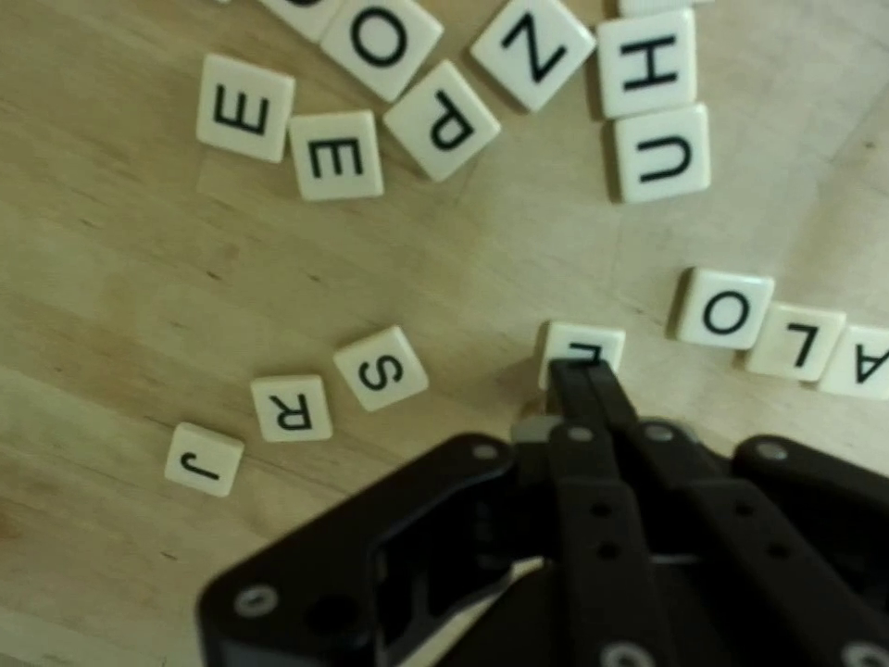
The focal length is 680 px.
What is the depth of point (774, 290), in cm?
16.2
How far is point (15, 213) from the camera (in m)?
0.162
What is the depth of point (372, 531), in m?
0.099
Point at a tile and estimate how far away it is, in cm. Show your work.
Location: (380, 367)
Endpoints: (349, 386), (415, 353)
Apparent span = sqrt((415 - 349)**2 + (386 - 353)**2) = 74 px
Actual span ~ 1.9 cm
Distance from the camera = focal length * actual span / apparent span = 680 * 1.9 / 74 = 17.5 cm
